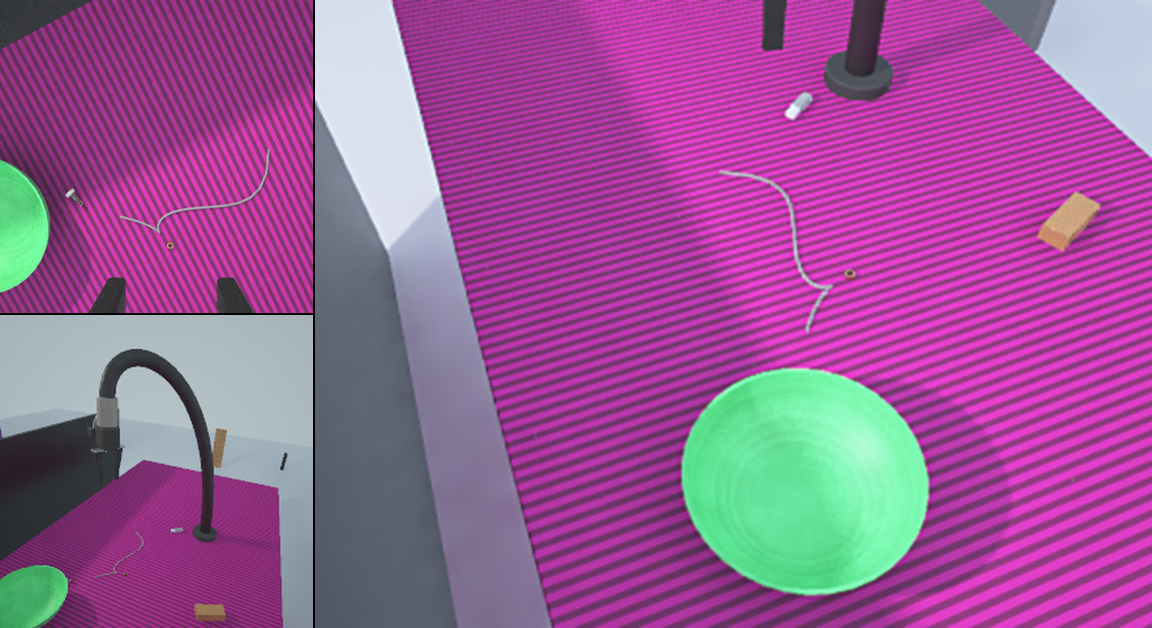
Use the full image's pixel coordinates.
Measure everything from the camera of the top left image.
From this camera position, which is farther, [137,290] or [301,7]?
[137,290]

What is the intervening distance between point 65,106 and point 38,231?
193mm

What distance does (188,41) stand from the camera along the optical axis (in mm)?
373

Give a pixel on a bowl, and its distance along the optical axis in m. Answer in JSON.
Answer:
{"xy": [2, 225], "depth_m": 0.417}

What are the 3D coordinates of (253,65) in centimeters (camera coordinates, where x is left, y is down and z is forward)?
(-14.3, -13.3, 36.8)

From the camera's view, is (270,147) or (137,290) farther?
(137,290)

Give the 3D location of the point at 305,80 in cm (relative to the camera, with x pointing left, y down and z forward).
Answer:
(-22.0, -11.2, 36.4)

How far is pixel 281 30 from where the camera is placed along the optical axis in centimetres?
36.0

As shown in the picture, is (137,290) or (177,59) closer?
(177,59)

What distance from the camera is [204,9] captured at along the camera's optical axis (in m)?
0.37

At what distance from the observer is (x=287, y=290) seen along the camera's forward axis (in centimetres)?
39.4

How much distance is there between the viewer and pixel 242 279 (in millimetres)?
399

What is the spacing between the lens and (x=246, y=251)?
394 millimetres

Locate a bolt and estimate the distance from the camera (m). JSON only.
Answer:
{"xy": [73, 196], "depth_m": 0.399}

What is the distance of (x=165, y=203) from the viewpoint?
397 millimetres

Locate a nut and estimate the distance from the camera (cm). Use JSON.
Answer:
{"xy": [170, 246], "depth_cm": 40.0}

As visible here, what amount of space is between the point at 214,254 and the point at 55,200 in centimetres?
26.1

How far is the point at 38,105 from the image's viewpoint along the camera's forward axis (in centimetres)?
39.9

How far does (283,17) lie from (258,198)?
0.27 metres

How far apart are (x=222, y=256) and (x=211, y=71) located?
285mm
